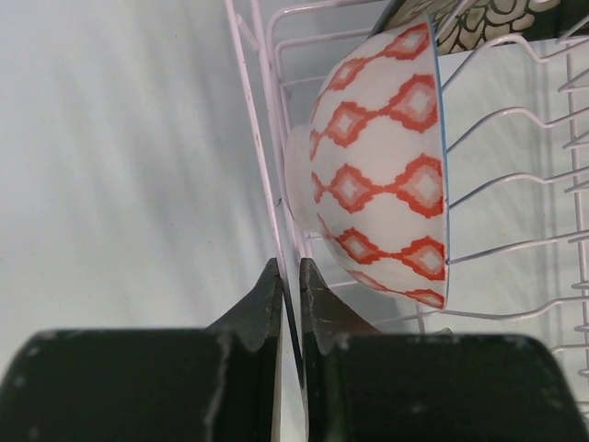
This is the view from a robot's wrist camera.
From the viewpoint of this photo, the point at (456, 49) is 218mm away.
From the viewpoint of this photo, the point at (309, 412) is 63mm away.
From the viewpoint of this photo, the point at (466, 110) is 227mm away.
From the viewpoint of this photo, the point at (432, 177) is 97mm away.
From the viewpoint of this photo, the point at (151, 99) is 217mm away.
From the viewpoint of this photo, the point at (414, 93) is 97mm away.
